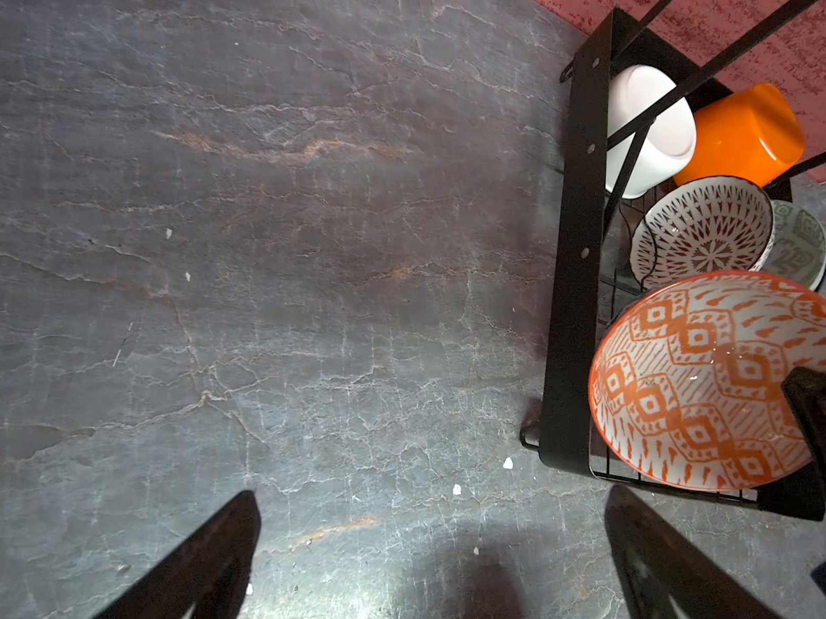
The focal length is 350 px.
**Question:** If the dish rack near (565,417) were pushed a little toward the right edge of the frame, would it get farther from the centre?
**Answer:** Yes

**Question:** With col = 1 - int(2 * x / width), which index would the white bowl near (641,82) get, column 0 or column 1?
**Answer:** Column 0

